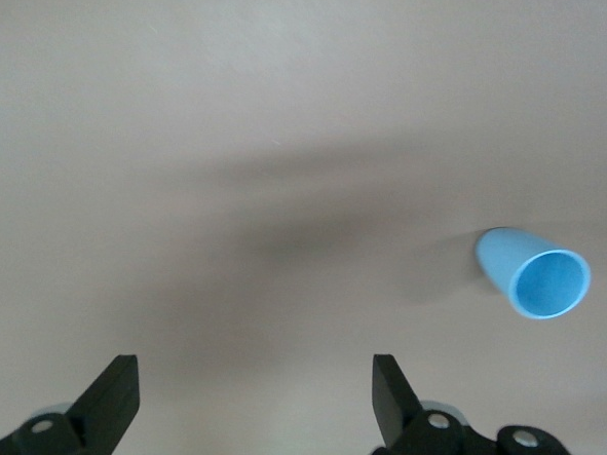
1. After going 20 cm forward, am I still short of the blue cup? (yes/no)
yes
2. Looking at the image, is the blue cup situated on the gripper's left or right?
right
